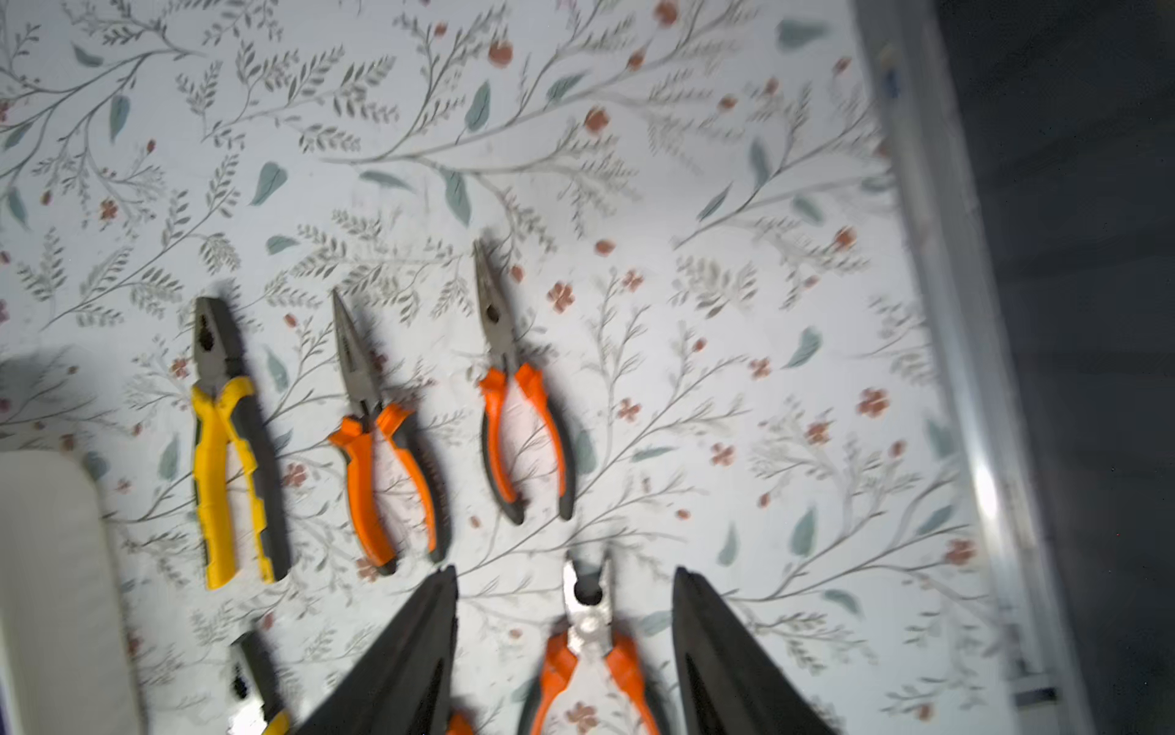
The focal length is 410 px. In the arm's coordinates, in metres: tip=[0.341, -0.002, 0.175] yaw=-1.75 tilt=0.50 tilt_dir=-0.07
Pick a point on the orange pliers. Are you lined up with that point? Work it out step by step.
Orange pliers: at (496, 307)
Where the gripper would land: (588, 455)
Error right in the image ≈ -0.056 m
Error up in the image ≈ 0.084 m
Image right, in the arm's axes = (cos(yaw), sin(yaw)) = (cos(-1.75), sin(-1.75)) = (-0.178, -0.984)
Image up, in the arm's axes = (-sin(yaw), cos(yaw)) = (0.984, -0.178)
Move = error right * image right + error up * image up = -0.056 * (-0.178, -0.984) + 0.084 * (0.984, -0.178) = (0.093, 0.040) m
New position = tip + move = (0.341, -0.002) + (0.093, 0.040) = (0.434, 0.038) m
Distance to move = sqrt(0.093^2 + 0.040^2) = 0.101 m
Lined up (within 0.02 m)? 0.101 >= 0.02, so no
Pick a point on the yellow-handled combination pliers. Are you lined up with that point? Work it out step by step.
Yellow-handled combination pliers: at (226, 407)
Where the gripper would land: (588, 455)
Error right in the image ≈ -0.227 m
Error up in the image ≈ 0.026 m
Image right, in the arm's axes = (cos(yaw), sin(yaw)) = (cos(-1.75), sin(-1.75)) = (-0.178, -0.984)
Image up, in the arm's axes = (-sin(yaw), cos(yaw)) = (0.984, -0.178)
Move = error right * image right + error up * image up = -0.227 * (-0.178, -0.984) + 0.026 * (0.984, -0.178) = (0.066, 0.219) m
New position = tip + move = (0.341, -0.002) + (0.066, 0.219) = (0.407, 0.217) m
Distance to move = sqrt(0.066^2 + 0.219^2) = 0.229 m
Lined up (within 0.02 m)? 0.229 >= 0.02, so no
